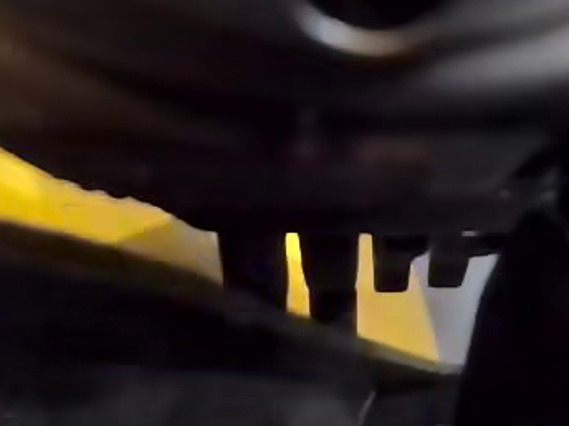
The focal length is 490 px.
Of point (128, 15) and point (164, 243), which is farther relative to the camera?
point (164, 243)

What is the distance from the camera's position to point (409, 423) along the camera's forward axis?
14.4 centimetres

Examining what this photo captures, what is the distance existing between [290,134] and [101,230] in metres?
0.100

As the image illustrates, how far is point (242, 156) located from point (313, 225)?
1.7 cm

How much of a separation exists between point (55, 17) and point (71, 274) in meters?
0.044

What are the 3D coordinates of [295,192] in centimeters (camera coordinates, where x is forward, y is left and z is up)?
(6.3, -0.1, 0.2)

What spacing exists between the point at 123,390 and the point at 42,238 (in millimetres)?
32

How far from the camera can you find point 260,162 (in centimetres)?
5.9

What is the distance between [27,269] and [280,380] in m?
0.056

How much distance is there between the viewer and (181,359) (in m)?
0.099

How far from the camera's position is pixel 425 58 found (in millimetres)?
48

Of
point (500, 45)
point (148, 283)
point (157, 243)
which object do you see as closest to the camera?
point (500, 45)

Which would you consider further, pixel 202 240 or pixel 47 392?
pixel 202 240

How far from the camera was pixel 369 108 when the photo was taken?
0.051m

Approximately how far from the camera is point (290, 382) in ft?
0.371

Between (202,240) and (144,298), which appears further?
(202,240)

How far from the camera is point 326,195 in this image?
0.207 feet

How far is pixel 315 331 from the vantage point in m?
0.107

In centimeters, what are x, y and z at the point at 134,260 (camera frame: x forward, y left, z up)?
(9.0, 2.6, -0.9)

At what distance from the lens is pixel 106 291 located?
8.6 cm

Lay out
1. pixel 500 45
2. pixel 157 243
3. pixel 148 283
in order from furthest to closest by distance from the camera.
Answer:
pixel 157 243 → pixel 148 283 → pixel 500 45

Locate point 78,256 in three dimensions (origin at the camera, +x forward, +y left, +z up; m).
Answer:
(0.086, 0.033, -0.008)
